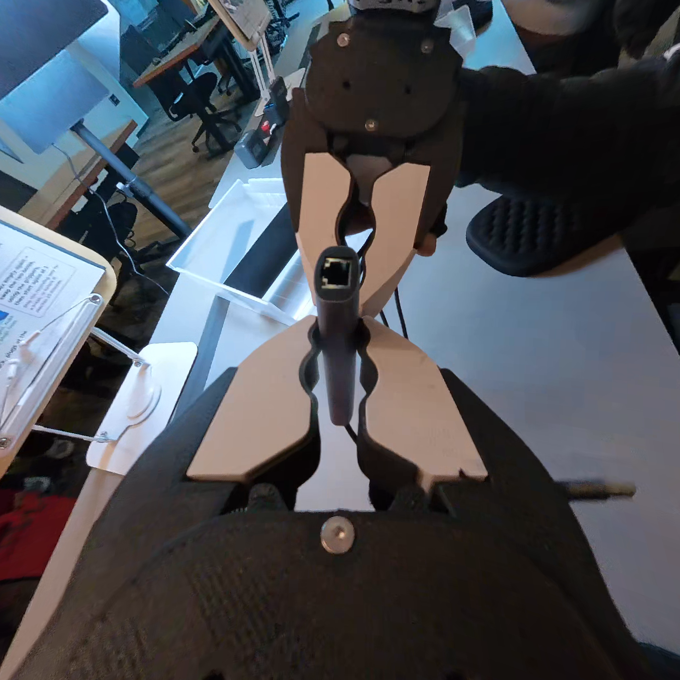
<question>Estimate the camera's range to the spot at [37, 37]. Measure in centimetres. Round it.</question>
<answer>Roughly 30 cm from the viewpoint.</answer>
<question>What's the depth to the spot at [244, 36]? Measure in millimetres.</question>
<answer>Depth: 767 mm.</answer>
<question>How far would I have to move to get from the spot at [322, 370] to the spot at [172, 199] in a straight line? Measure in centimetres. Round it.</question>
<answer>approx 343 cm</answer>
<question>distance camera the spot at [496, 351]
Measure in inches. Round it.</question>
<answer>12 in, roughly.</answer>
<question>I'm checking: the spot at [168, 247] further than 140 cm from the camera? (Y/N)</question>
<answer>Y</answer>
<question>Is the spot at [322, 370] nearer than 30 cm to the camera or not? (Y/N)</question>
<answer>N</answer>
